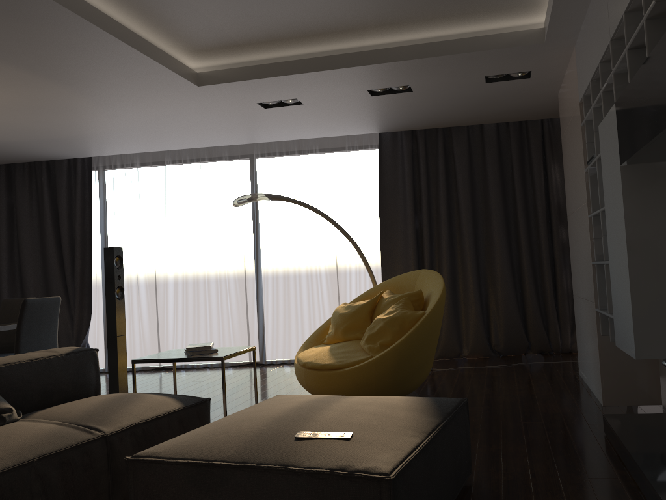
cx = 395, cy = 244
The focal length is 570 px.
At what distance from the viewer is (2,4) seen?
2.96 m

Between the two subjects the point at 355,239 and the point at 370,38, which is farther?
the point at 355,239

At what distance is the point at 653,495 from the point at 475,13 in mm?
3023

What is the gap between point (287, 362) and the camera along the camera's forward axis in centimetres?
663

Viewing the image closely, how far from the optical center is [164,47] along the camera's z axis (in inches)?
160

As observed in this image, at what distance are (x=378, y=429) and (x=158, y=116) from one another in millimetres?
4025

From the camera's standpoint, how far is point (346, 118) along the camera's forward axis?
5.51m

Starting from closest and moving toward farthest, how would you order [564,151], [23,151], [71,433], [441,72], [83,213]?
[71,433] → [441,72] → [564,151] → [23,151] → [83,213]

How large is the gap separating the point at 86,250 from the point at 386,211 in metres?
3.63

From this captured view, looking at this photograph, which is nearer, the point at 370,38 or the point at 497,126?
the point at 370,38

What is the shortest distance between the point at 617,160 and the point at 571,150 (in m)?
1.70

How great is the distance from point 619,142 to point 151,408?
104 inches

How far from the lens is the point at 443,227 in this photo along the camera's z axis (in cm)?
619

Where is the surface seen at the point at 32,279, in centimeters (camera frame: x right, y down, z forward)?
(-429, 42, 675)

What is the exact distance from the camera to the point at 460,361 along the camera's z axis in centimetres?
615

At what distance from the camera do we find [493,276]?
621 centimetres

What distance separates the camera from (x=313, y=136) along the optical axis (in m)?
6.15

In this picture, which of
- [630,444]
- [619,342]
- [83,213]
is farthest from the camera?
[83,213]

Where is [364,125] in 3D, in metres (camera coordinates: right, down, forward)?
(-0.32, -1.21, 5.85)

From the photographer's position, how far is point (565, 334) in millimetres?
6125

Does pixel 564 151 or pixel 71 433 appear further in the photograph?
pixel 564 151

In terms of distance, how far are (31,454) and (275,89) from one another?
3.16 metres

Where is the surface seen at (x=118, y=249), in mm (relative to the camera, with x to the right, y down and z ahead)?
(-1834, 31, 3777)
